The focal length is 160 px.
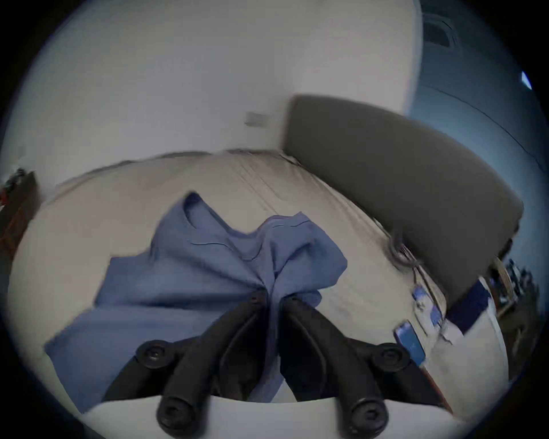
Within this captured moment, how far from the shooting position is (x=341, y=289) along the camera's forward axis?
376 mm

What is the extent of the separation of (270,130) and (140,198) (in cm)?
102.7

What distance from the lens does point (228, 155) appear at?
1026mm

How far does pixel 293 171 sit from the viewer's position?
0.959 m

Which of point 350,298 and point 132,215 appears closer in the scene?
point 350,298

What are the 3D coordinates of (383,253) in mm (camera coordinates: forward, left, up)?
(512, -404, -123)

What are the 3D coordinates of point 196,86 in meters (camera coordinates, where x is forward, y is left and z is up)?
(0.708, 0.486, 0.833)

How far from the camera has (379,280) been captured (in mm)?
412

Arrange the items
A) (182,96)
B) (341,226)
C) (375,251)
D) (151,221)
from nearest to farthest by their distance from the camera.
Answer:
1. (151,221)
2. (375,251)
3. (341,226)
4. (182,96)

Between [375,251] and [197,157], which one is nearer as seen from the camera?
[375,251]

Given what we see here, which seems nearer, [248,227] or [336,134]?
[248,227]

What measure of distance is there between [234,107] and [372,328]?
1317 mm

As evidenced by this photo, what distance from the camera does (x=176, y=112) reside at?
75.8 centimetres

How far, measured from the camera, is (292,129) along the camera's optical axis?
107.8 cm

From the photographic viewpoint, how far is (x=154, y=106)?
2.146ft

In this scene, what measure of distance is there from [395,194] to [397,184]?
4.3cm

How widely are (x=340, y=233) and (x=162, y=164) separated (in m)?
1.013

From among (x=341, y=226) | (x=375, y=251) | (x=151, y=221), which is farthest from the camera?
(x=341, y=226)

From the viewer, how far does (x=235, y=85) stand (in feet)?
2.684

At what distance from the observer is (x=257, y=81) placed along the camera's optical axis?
0.851m

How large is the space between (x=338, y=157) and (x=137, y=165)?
47.27 inches

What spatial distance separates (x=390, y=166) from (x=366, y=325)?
1.976 feet

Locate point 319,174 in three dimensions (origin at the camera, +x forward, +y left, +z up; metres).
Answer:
(0.936, -0.273, 0.278)
